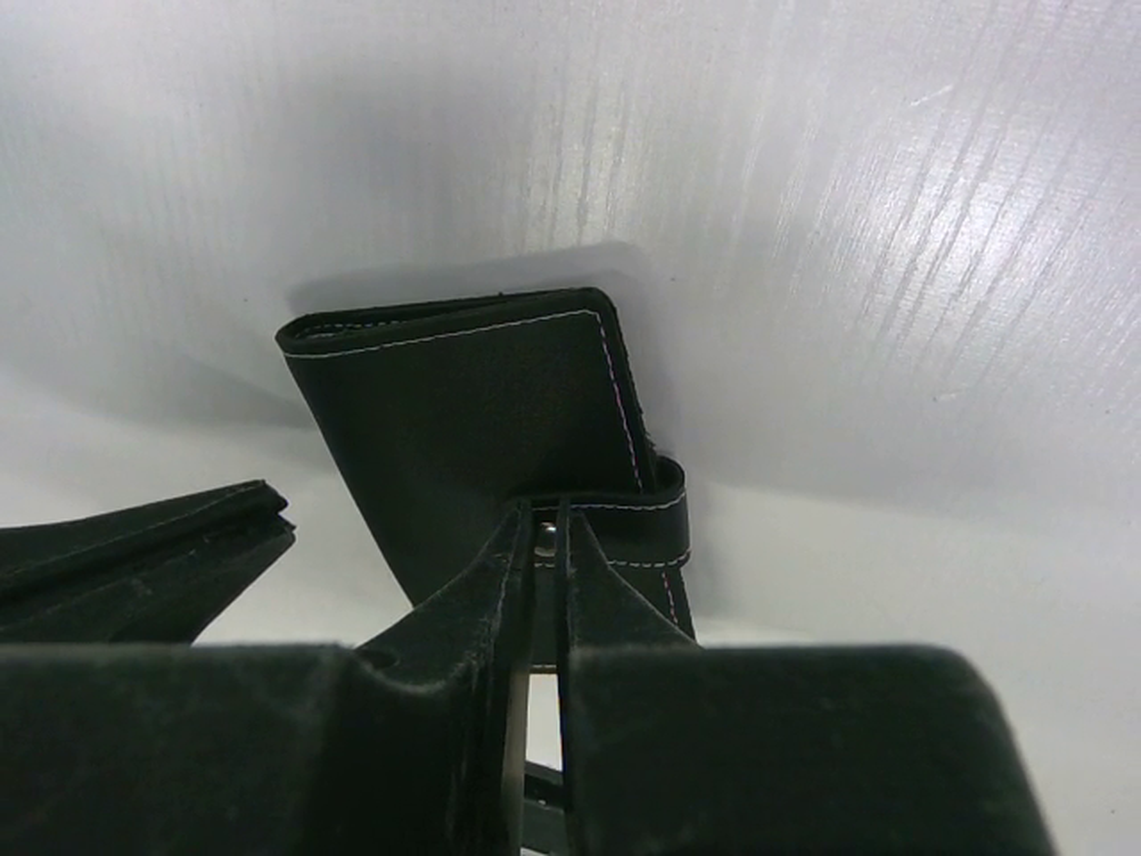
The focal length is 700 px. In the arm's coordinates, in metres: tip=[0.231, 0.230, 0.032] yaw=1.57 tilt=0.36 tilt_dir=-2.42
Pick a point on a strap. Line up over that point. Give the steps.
Strap: pixel (628, 526)
Spot straight below the gripper: (555, 502)
Error right in the picture ≈ 0.017 m
Error up in the picture ≈ -0.001 m
Picture right, in the arm's axes = (cos(yaw), sin(yaw)) = (cos(1.57), sin(1.57)) = (0.001, 1.000)
Picture up, in the arm's axes = (-sin(yaw), cos(yaw)) = (-1.000, 0.001)
Move = error right × picture right + error up × picture up = 0.017 × (0.001, 1.000) + (-0.001) × (-1.000, 0.001) = (0.001, 0.017) m
New position = tip + move = (0.231, 0.230) + (0.001, 0.017) = (0.232, 0.247) m
Distance to move = √(0.001² + 0.017²) = 0.017 m
Lined up to begin with (within 0.02 m)? 0.017 < 0.02, so yes
